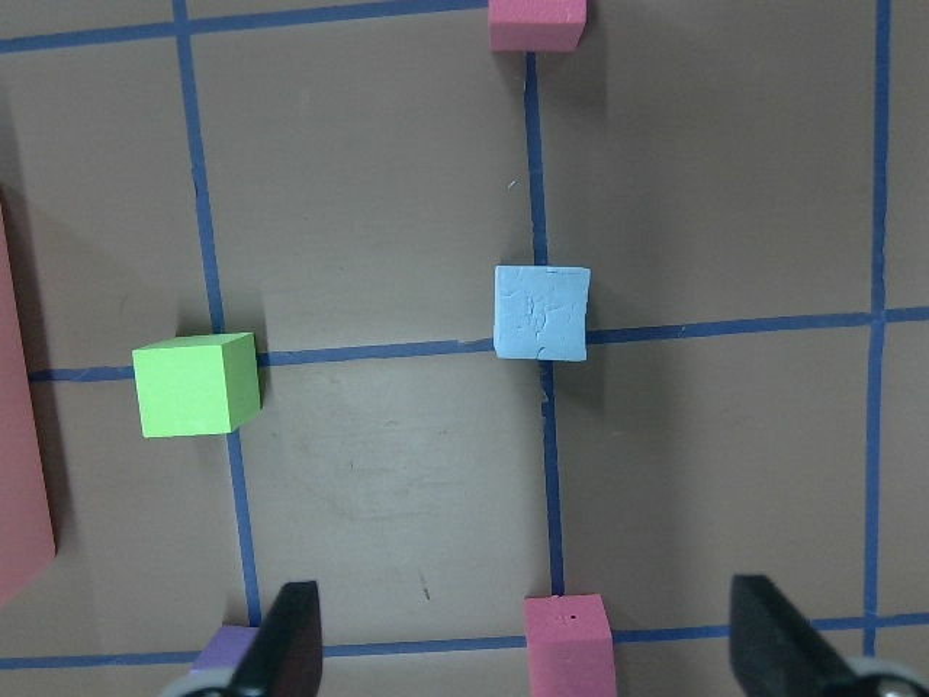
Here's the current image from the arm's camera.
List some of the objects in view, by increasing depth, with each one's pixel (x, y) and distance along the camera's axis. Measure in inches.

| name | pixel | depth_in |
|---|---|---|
| light blue cube | [540, 312] | 16.9 |
| green cube | [203, 385] | 17.3 |
| pink block | [569, 639] | 18.6 |
| pink block | [26, 543] | 19.2 |
| purple block | [227, 648] | 19.9 |

